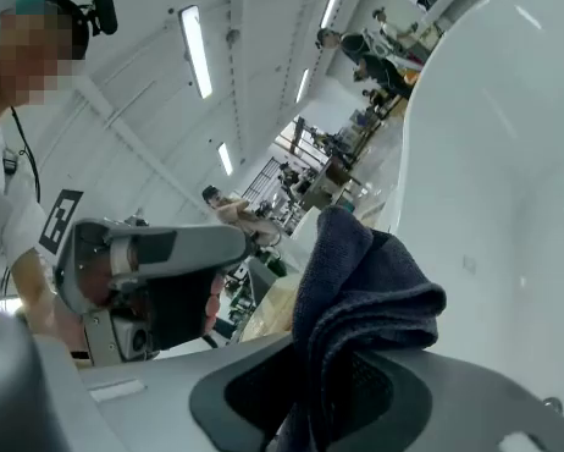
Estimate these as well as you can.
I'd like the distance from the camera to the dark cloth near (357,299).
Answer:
Roughly 80 mm from the viewpoint.
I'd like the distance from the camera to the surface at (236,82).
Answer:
Roughly 2817 mm from the viewpoint.
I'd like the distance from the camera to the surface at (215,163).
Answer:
Roughly 4141 mm from the viewpoint.
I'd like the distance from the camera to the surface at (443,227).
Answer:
Roughly 362 mm from the viewpoint.
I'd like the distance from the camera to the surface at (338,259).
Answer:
Roughly 91 mm from the viewpoint.
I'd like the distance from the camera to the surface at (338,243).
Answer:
Roughly 92 mm from the viewpoint.
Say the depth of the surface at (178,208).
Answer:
It's roughly 3812 mm from the lens.
